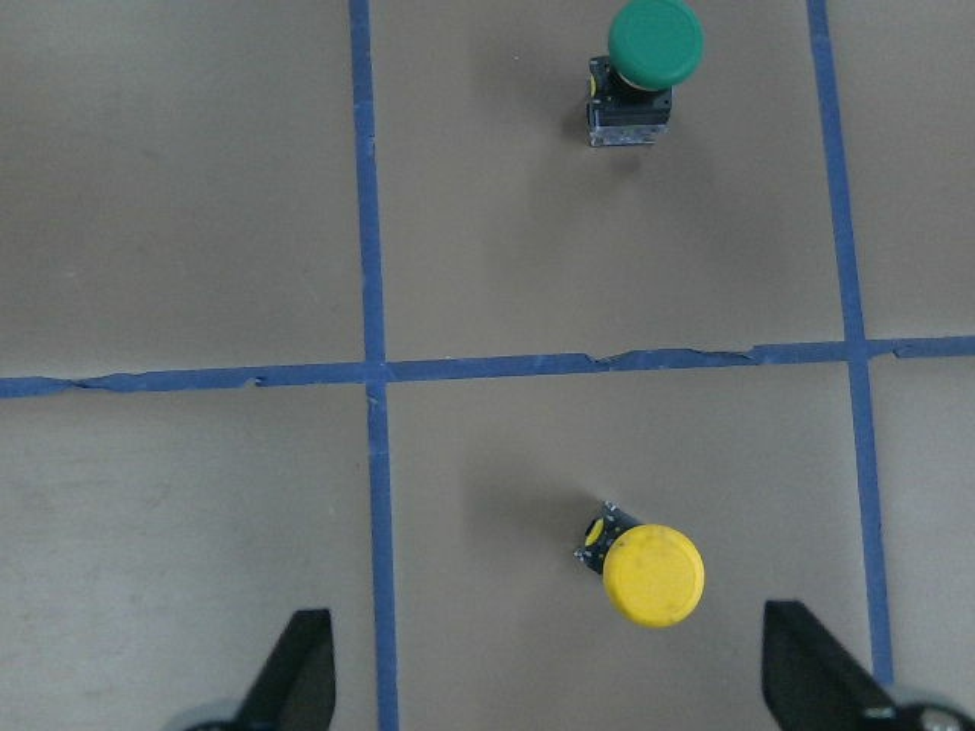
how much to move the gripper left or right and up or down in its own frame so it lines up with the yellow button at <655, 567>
right 47 millimetres / down 25 millimetres

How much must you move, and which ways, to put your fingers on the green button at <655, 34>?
right 53 millimetres / up 175 millimetres / forward 142 millimetres

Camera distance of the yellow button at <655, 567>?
254 millimetres

